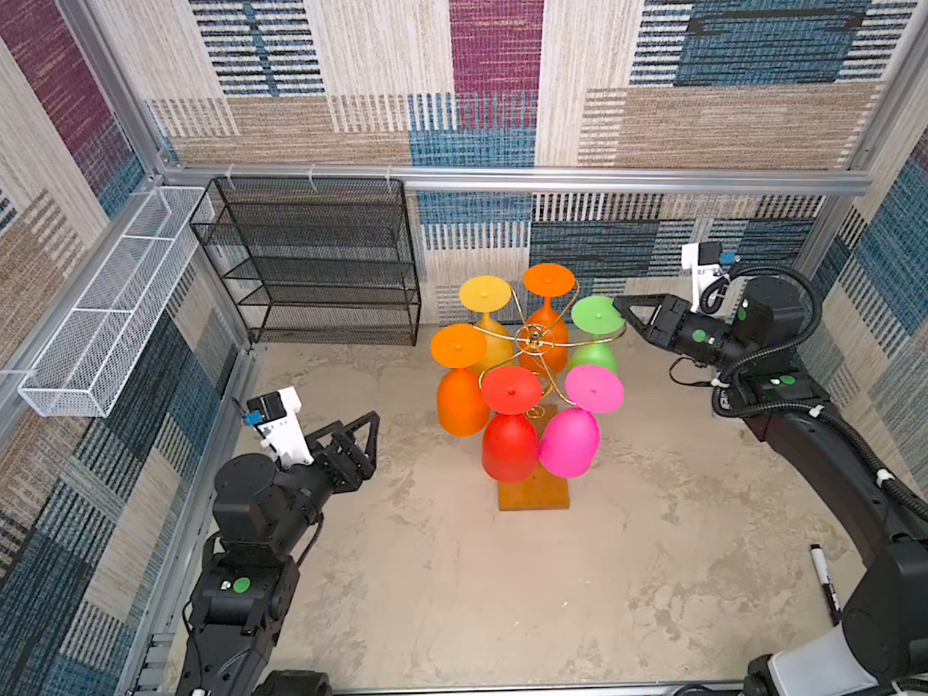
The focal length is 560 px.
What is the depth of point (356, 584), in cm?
88.3
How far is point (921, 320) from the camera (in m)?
0.854
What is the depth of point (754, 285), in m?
0.627
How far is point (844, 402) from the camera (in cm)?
105.1
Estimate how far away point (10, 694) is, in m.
0.653
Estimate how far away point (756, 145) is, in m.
0.960
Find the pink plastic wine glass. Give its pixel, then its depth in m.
(569, 450), 0.784 m
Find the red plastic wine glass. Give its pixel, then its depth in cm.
(510, 446), 75.8 cm
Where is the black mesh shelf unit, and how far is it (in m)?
(301, 260), 1.126 m
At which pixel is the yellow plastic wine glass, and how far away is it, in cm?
(486, 294), 80.6 cm
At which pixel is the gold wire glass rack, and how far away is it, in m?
(536, 492), 0.961 m
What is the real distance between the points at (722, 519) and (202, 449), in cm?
98.1
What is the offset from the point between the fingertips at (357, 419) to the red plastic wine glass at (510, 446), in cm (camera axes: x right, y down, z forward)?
20.1, 3.9, 3.2
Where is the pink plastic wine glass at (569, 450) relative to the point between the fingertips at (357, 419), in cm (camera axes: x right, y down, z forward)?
28.5, 4.7, 5.8
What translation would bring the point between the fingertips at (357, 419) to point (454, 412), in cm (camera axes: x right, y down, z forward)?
12.2, -0.5, 7.8
